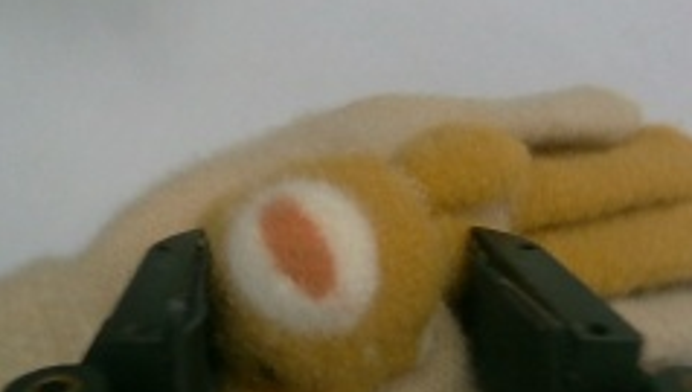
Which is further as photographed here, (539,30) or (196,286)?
(539,30)

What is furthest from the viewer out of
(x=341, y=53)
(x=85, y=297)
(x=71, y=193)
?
(x=341, y=53)

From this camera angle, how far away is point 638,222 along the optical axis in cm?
14.4

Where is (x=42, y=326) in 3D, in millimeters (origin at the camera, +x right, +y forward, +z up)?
(-57, 112, -24)

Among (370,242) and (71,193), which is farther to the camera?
(71,193)

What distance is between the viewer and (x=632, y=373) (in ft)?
0.24

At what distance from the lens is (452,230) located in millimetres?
111

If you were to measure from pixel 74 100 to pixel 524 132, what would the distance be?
0.416 feet

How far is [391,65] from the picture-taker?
0.20 metres

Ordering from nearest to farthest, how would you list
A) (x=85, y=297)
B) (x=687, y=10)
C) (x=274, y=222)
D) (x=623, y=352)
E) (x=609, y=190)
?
(x=623, y=352)
(x=274, y=222)
(x=85, y=297)
(x=609, y=190)
(x=687, y=10)

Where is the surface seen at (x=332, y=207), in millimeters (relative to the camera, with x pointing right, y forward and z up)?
(-2, 96, -2)

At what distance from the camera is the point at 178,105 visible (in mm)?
186

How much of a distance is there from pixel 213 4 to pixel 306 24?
0.03 metres

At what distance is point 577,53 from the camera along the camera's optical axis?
0.21 meters

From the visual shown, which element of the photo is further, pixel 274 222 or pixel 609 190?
pixel 609 190

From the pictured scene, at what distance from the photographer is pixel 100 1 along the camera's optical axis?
207 mm

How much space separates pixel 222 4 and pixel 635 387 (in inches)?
6.98

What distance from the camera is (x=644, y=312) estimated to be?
13.6cm

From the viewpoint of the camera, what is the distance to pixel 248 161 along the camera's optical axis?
16.7 cm

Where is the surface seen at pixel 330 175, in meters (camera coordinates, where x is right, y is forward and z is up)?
(-0.003, 0.101, 0.003)

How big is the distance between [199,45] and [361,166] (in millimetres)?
115

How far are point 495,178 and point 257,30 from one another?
0.12m

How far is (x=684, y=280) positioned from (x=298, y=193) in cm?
9.7
